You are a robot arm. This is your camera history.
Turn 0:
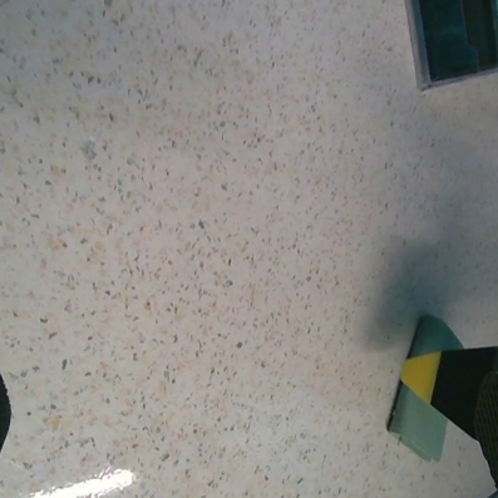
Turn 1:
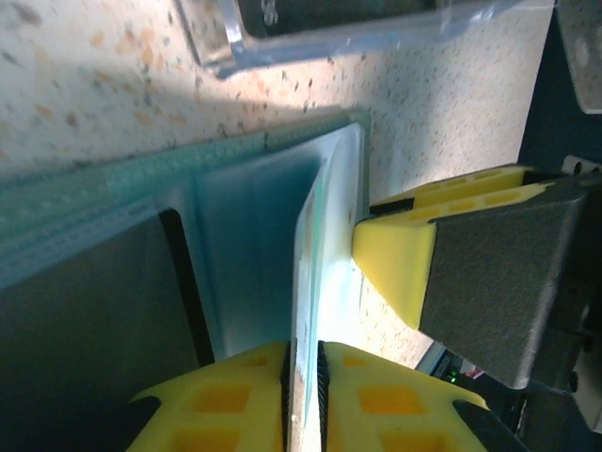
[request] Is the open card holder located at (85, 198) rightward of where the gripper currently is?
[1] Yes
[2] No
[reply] 2
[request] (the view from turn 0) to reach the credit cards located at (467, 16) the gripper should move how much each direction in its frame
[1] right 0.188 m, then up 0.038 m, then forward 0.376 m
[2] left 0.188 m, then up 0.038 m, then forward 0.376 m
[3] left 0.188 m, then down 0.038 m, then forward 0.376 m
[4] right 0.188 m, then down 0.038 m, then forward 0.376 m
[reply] 1
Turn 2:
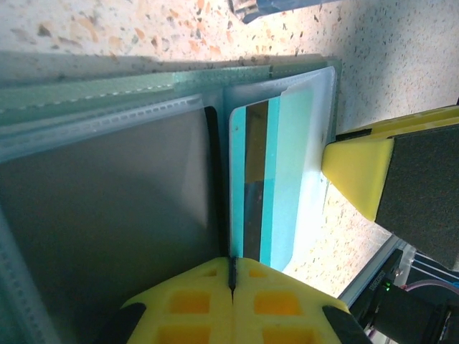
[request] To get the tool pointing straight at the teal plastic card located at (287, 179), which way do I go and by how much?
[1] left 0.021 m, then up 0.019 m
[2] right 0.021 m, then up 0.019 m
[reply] 2
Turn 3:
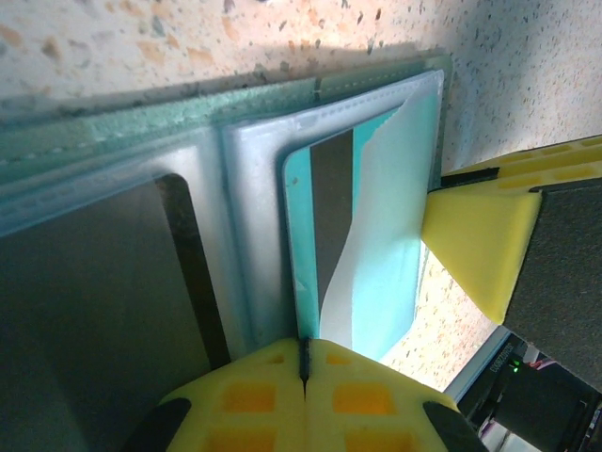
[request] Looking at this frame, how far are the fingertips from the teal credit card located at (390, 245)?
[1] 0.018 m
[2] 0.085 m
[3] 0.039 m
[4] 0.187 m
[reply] 3
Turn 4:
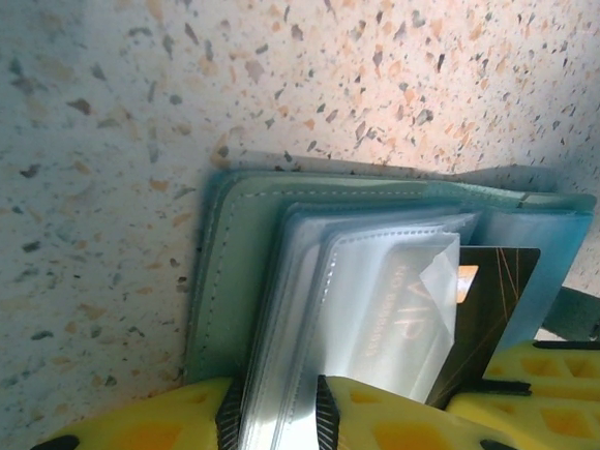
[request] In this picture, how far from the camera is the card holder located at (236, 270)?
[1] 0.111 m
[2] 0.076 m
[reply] 2
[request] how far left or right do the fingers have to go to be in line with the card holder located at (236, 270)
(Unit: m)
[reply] Left 0.008 m.
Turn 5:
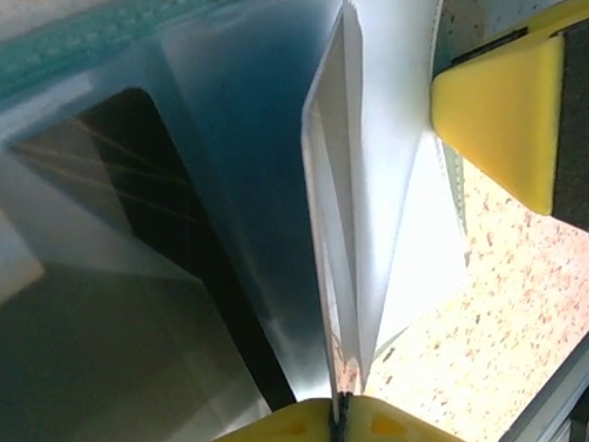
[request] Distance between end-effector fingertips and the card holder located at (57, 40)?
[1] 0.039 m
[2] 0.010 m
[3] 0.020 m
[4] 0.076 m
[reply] 4
